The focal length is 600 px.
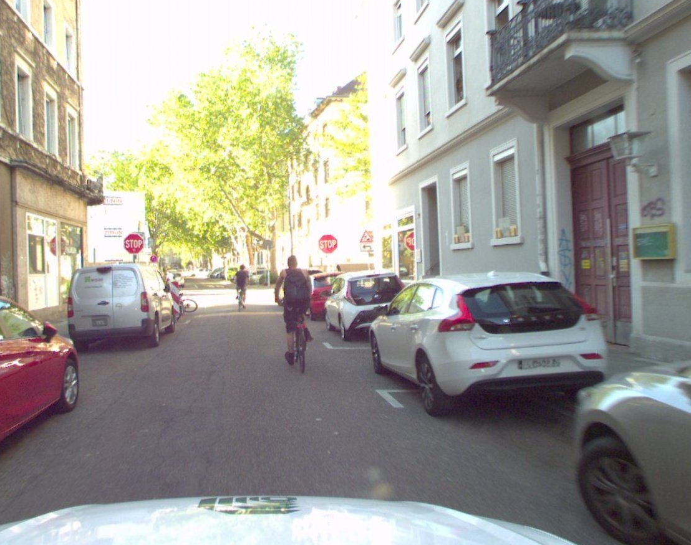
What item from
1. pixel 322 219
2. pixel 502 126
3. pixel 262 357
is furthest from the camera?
pixel 322 219

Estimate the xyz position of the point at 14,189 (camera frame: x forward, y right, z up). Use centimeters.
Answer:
(1513, -904, 223)

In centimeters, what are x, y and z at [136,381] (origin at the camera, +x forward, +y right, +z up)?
(825, -302, -155)

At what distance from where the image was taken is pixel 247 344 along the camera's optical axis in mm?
12210

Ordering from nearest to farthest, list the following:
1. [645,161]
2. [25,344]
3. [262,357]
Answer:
[25,344] < [645,161] < [262,357]

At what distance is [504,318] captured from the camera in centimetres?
612

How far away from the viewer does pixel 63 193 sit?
63.7ft

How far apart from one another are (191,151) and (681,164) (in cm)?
4797

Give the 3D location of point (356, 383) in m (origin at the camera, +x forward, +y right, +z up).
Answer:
(8.40, 0.08, -1.50)

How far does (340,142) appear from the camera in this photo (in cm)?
3058

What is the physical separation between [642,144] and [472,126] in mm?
6207

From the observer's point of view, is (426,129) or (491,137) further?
(426,129)

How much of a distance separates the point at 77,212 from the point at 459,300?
60.9ft

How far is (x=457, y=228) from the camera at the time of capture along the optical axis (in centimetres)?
1678

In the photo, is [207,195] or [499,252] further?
[207,195]

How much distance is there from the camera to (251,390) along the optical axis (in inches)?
296

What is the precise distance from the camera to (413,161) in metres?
20.1

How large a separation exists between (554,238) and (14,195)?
1321 cm

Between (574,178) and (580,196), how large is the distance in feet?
1.13

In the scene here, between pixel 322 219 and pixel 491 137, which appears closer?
pixel 491 137

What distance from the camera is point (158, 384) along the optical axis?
7.90 meters

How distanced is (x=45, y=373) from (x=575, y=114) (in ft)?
30.6

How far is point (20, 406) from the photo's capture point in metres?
5.02
